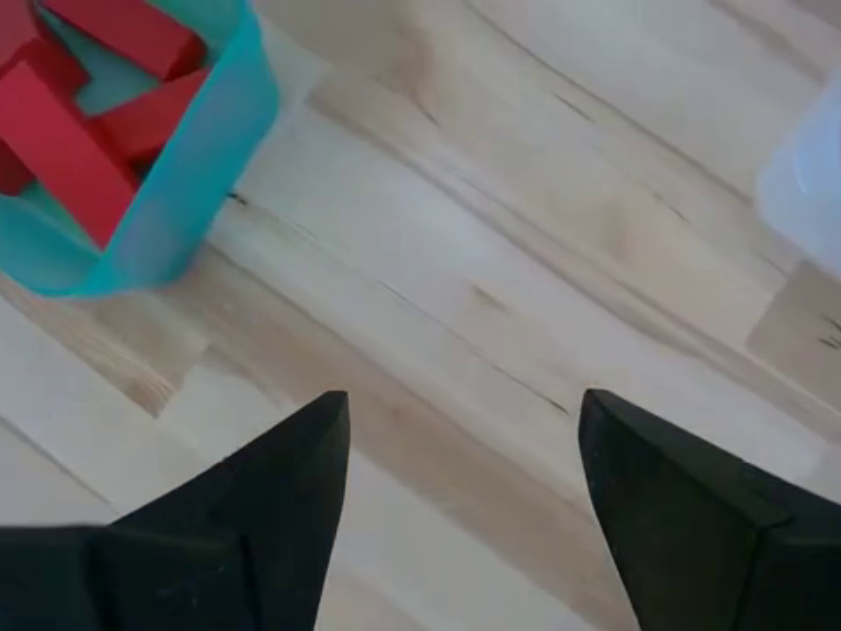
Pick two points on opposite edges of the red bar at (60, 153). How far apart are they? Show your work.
True span ≈ 3.0 cm
Endpoints: (37, 175), (90, 126)
Span in pixels = √((90 − 37)² + (175 − 126)²) = 72 px
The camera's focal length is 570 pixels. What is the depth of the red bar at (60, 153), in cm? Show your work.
Depth = focal length × true span / span in pixels = 570 × 3.0 / 72 = 23.8 cm
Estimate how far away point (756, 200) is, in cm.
23.5
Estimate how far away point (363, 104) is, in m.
0.251
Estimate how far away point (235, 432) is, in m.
0.251
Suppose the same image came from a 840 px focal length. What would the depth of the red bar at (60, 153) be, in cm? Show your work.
Depth = focal length × true span / span in pixels = 840 × 3.0 / 72 = 35.0 cm
